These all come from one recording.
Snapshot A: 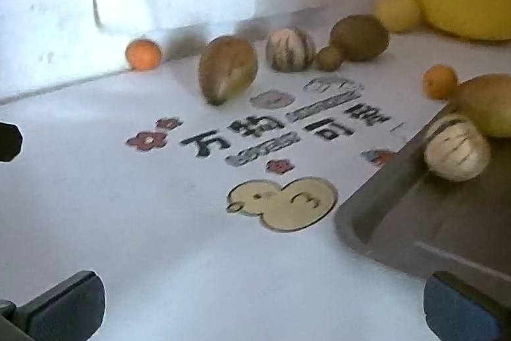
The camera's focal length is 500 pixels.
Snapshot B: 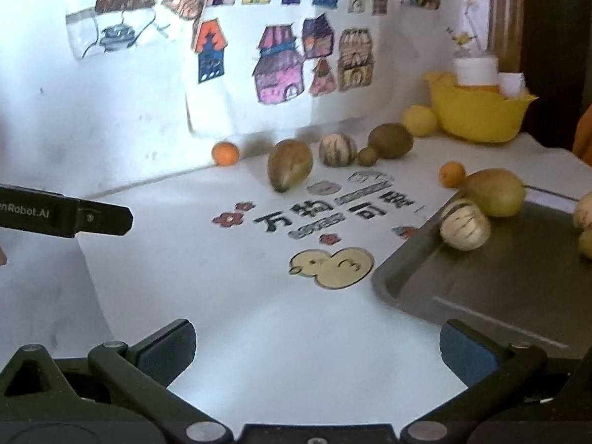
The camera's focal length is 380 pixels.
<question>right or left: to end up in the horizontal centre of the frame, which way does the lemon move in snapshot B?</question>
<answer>left</answer>
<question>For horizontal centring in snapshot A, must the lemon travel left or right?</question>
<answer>left</answer>
